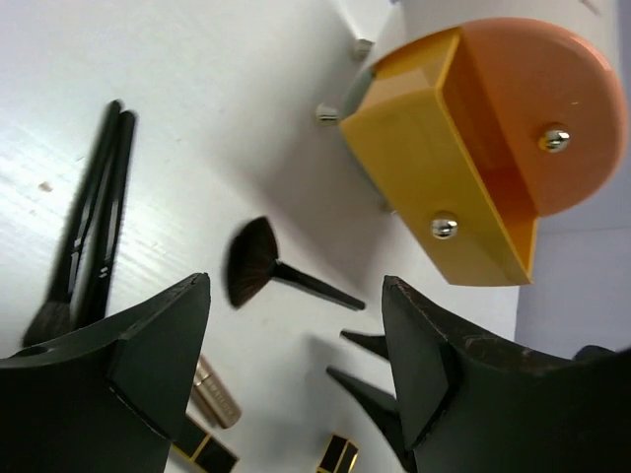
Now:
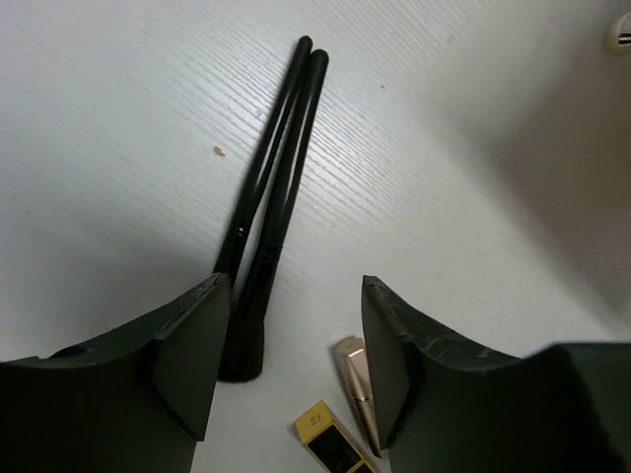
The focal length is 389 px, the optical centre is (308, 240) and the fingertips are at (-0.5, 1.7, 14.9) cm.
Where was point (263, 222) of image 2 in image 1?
[96, 243]
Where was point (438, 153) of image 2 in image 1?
[224, 186]
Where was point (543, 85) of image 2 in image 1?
[284, 142]
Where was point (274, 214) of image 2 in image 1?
[105, 235]
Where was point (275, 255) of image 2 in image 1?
[108, 270]
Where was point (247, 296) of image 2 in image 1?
[88, 306]
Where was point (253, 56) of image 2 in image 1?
[72, 113]
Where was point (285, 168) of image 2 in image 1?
[110, 199]
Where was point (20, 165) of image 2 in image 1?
out of view
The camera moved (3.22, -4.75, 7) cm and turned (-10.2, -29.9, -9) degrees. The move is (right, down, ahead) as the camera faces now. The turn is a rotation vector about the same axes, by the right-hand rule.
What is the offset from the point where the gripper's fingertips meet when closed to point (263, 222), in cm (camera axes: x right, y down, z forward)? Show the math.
Match in image 1: (96, 243)
Lens distortion: small
Corrected for the turn = (96, 243) rotated by (10.2, 29.9, 9) degrees = (322, 161)
Disparity in y = 161 - 222 = -61 px
Pixels from centre = 161 - 240 = -79 px
Depth = (focal length × move down - pixels from centre × move ahead) / disparity = (389 × (-4.75) - (-79) × 7) / (-61) = (-1847.75 - (-553)) / (-61) = -1294.75 / (-61) = 21.2 cm
Right of the camera = (x - centre x) × depth / focal length = (263 - 308) × 21.2 / 389 = -2.5 cm
Down from the camera = (y - centre y) × depth / focal length = (222 - 240) × 21.2 / 389 = -1.0 cm
Offset = (right, down, depth) - fingertips = (-2.5, -1.0, 21.2) - (-0.5, 1.7, 14.9) = (-2.0, -2.7, 6.3) cm
Between the fingers? no
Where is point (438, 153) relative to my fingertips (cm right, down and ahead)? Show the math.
Match in image 1: (224, 186)
Lens distortion: small
Corrected for the turn = (224, 186) rotated by (10.2, 29.9, 9) degrees = (449, 112)
Disparity in y = 112 - 153 = -41 px
Pixels from centre = 112 - 240 = -128 px
Depth = (focal length × move down - pixels from centre × move ahead) / disparity = (389 × (-4.75) - (-128) × 7) / (-41) = (-1847.75 - (-896)) / (-41) = -951.75 / (-41) = 23.2 cm
Right of the camera = (x - centre x) × depth / focal length = (438 - 308) × 23.2 / 389 = 7.8 cm
Down from the camera = (y - centre y) × depth / focal length = (153 - 240) × 23.2 / 389 = -5.2 cm
Offset = (right, down, depth) - fingertips = (7.8, -5.2, 23.2) - (-0.5, 1.7, 14.9) = (8.3, -6.9, 8.3) cm
Between the fingers? no
